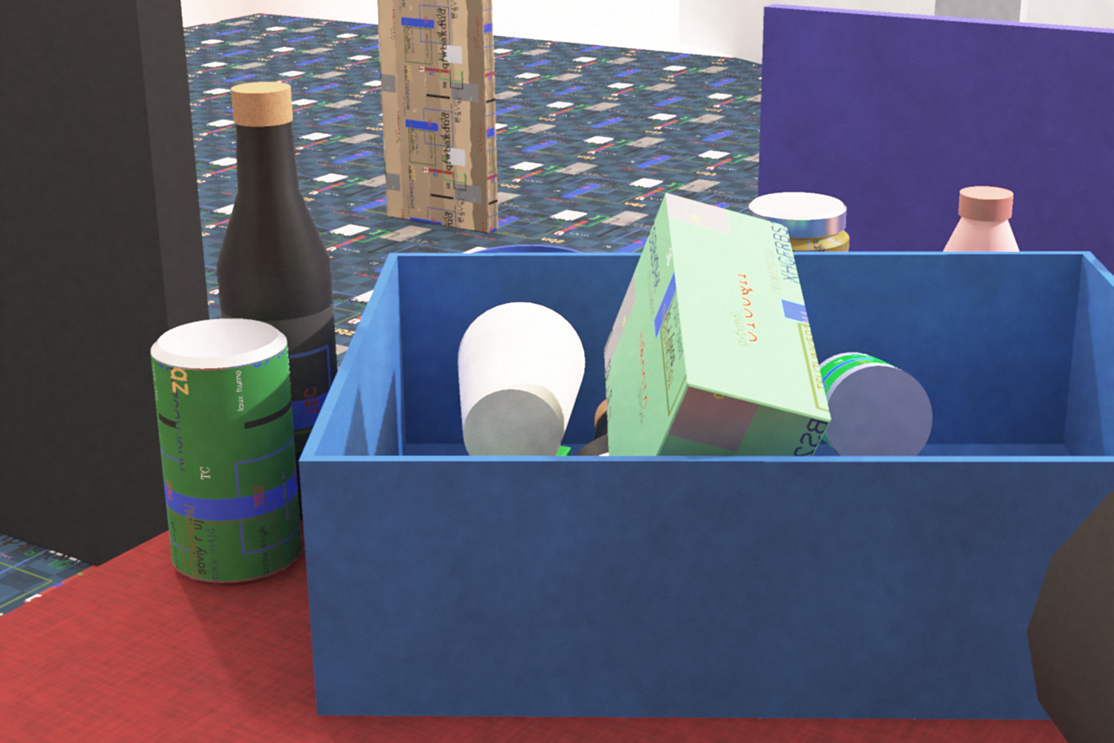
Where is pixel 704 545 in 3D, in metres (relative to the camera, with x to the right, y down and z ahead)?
(0.061, 0.072, 0.686)

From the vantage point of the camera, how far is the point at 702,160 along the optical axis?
4.399m

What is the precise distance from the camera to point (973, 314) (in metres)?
0.956

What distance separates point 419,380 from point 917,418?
0.305m

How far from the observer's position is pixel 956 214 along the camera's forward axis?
54.03 inches

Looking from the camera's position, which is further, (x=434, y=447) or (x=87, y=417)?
(x=87, y=417)

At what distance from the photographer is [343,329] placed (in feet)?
10.296

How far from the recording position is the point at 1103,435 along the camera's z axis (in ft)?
2.964

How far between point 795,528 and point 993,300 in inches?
12.91

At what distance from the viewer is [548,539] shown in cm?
68.7

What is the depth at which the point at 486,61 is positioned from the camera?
361.6cm

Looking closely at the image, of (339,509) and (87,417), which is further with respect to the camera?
(87,417)

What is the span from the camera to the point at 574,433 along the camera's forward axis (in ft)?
3.246

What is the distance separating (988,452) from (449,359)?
1.049 ft

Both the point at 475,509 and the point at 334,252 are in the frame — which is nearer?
the point at 475,509

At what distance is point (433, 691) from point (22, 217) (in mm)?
1545

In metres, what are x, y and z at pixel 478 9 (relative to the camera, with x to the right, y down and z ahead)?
(-0.169, -0.780, 3.578)
